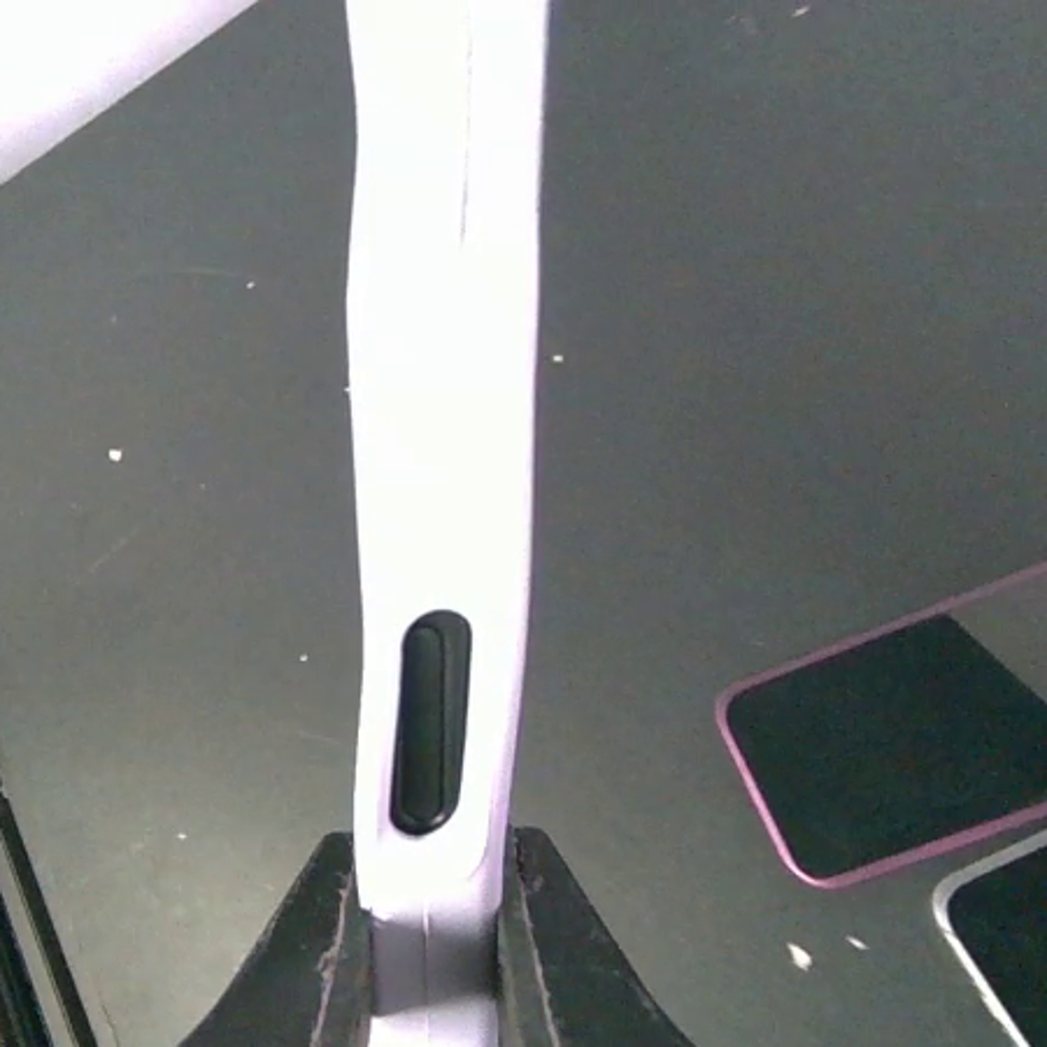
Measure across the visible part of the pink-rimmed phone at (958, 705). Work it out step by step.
Real span ≈ 7.4 cm
Opposite edges: (924, 611), (1004, 832)
Span in the image = sqrt((1004 - 924)^2 + (832 - 611)^2) = 235 px
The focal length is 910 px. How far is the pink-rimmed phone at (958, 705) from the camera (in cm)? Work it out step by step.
Depth = focal length * real span / span in the image = 910 * 7.4 / 235 = 28.7 cm
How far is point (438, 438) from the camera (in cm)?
6.8
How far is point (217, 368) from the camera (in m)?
0.459
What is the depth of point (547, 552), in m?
0.368
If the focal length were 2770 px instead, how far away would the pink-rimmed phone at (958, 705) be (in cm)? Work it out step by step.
Depth = focal length * real span / span in the image = 2770 * 7.4 / 235 = 87.2 cm
